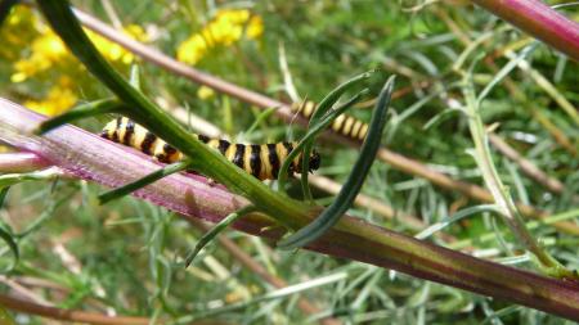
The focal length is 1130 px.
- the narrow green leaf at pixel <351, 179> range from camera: 12 cm.
